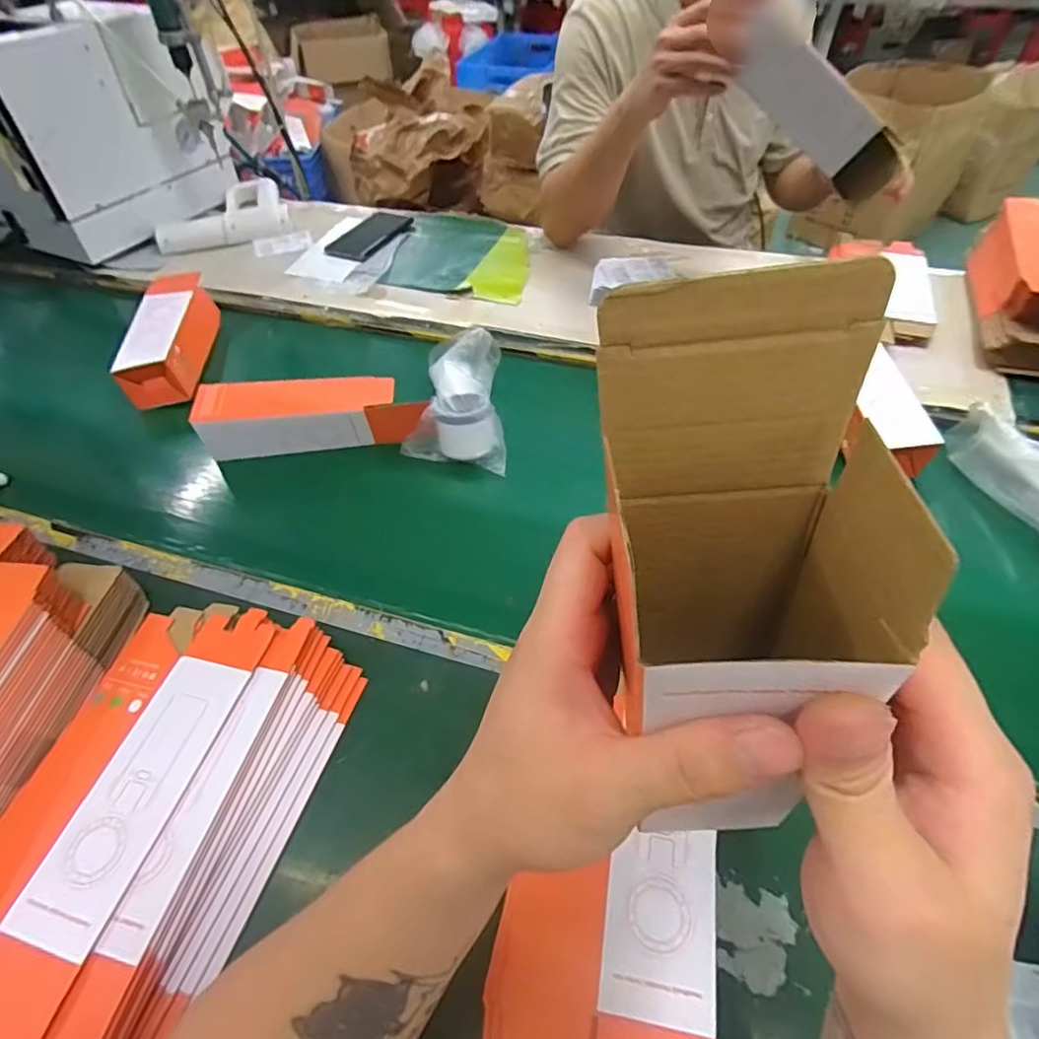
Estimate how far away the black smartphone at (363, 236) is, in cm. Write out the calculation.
Opposite edges: (325, 253), (413, 218)
True span across the view ≈ 15.5 cm
Apparent span = √((413 − 325)² + (253 − 218)²) = 95 px
Focal length ≈ 590 px
Distance from the camera = focal length × true span ÷ apparent span = 590 × 15.5 ÷ 95 = 96.3 cm
